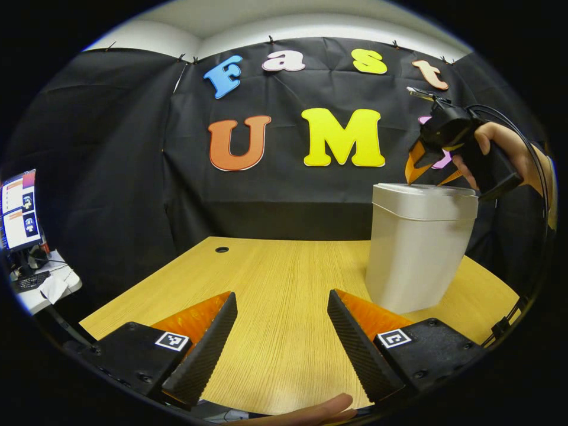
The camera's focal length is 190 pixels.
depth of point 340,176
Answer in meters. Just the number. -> 0.727
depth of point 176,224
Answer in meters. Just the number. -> 0.815
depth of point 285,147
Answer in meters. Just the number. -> 0.740
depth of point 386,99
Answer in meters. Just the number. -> 0.645
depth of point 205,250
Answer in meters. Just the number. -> 0.653
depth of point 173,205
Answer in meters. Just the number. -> 0.792
